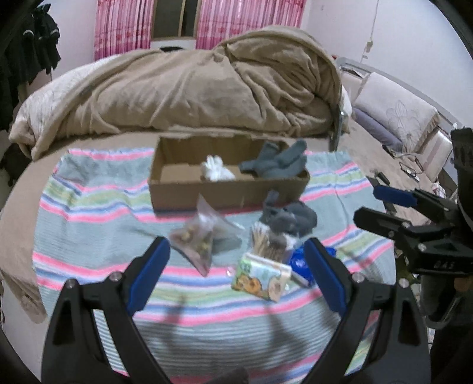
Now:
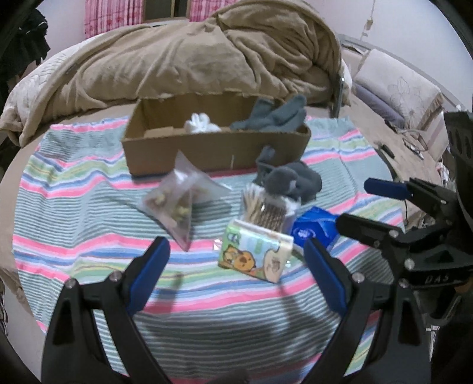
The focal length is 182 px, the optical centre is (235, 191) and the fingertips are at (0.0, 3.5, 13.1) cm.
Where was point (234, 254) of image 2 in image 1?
[245, 280]
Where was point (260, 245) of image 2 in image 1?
[265, 273]
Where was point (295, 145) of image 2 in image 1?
[296, 188]
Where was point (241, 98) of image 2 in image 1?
[249, 141]
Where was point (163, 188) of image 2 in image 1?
[189, 227]
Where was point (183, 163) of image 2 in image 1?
[204, 207]
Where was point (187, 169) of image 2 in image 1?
[209, 213]
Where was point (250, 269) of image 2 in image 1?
[257, 291]
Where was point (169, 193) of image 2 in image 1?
[194, 232]
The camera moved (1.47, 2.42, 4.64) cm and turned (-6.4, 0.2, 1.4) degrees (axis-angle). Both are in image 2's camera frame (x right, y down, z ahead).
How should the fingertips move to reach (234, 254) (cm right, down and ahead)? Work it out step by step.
Same point in image 1: (245, 280)
Lens distortion: too large to triangulate
Depth ≈ 15.9 cm
Right of the camera ≈ -0.1 cm
Down from the camera ≈ 5.8 cm
From the fingertips = (right, down, depth) - fingertips = (-0.1, 5.8, 15.9) - (0.0, 3.5, 13.1) = (-0.1, 2.3, 2.8) cm
Between the fingers? no
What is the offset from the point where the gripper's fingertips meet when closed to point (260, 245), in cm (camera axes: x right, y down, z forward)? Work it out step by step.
Same point in image 1: (265, 273)
Lens distortion: small
With the camera's turn undone = (265, 273) rotated by (6.4, -0.2, -1.4) degrees = (265, 249)
Parallax in x = 265 - 260 = 5 px, too small to triangulate
Depth ≈ 15.2 cm
Right of the camera ≈ 2.2 cm
Down from the camera ≈ 4.7 cm
From the fingertips = (right, down, depth) - fingertips = (2.2, 4.7, 15.2) - (0.0, 3.5, 13.1) = (2.2, 1.2, 2.1) cm
Between the fingers? no
